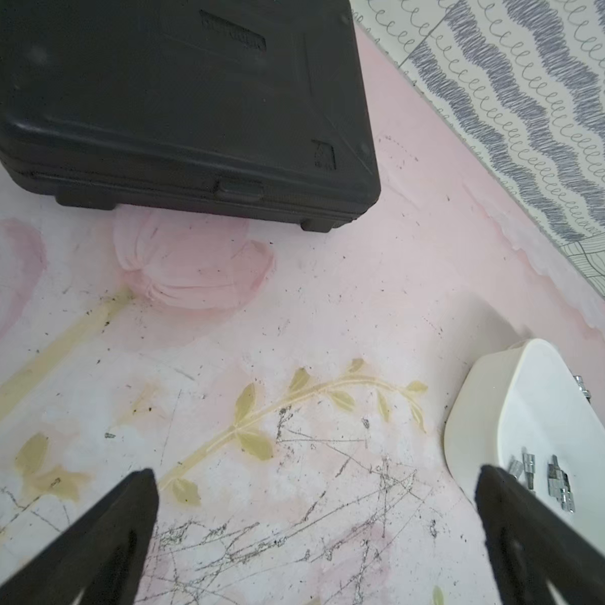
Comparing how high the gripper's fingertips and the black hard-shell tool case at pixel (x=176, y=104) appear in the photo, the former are lower.
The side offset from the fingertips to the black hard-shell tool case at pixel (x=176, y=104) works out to 76 millimeters to the left.
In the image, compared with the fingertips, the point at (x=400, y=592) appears lower.
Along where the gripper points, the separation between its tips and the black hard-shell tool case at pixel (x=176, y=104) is 148 millimeters.
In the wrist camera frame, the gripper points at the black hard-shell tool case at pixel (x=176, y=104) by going up.
